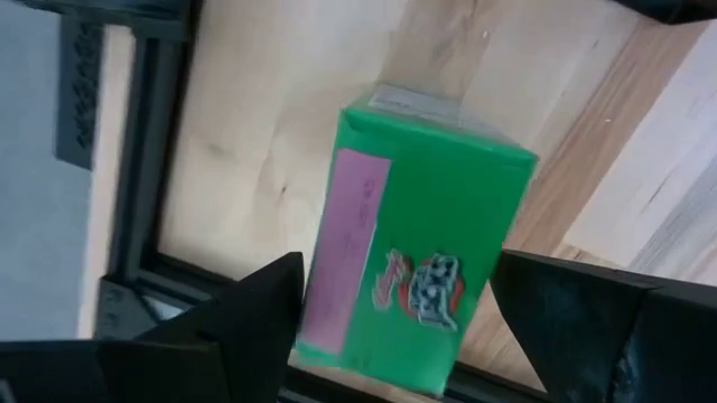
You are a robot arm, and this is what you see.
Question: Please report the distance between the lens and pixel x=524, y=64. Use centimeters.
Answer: Pixel x=524, y=64 sits about 19.8 cm away.

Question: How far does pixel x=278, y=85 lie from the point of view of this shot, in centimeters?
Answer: The camera is 21.8 cm from pixel x=278, y=85.

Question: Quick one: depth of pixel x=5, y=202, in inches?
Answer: Approximately 40.2 in.

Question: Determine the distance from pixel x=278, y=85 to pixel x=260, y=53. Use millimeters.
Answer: My estimate is 21 mm.

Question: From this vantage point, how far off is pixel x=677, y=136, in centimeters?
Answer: Roughly 19.9 cm from the viewpoint.

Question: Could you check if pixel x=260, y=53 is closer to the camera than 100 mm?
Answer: no

